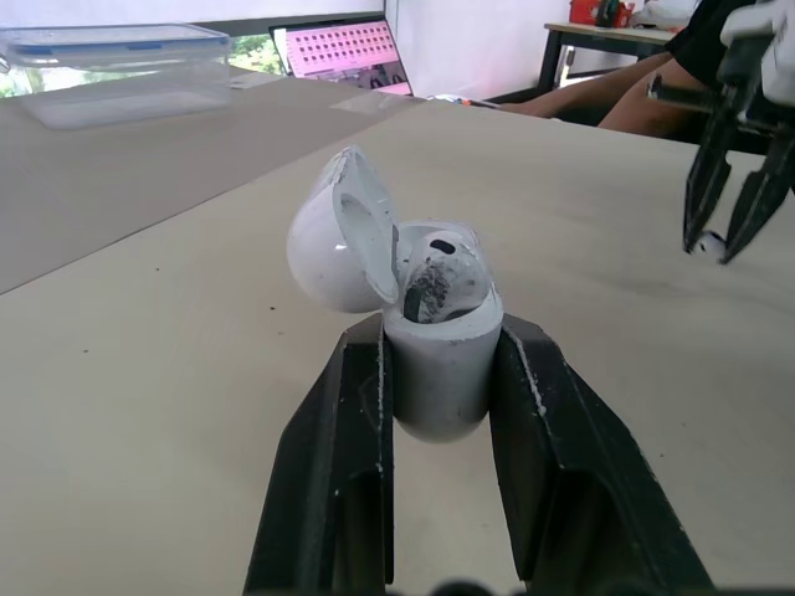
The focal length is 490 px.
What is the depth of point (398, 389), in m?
0.083
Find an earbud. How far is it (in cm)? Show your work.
Location: (449, 279)
Opposite edges: (405, 277), (491, 277)
Apparent size = 491 - 405 = 86 px
Real size ≈ 1.5 cm
Depth = focal length · real size / apparent size = 490 · 1.5 / 86 = 8.5 cm
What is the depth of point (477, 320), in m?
0.076
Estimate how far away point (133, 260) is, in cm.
26.2
